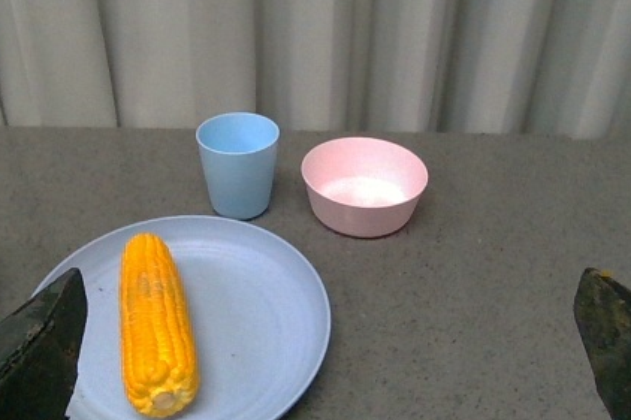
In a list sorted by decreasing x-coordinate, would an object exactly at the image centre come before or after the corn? before
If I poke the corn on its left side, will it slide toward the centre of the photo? yes
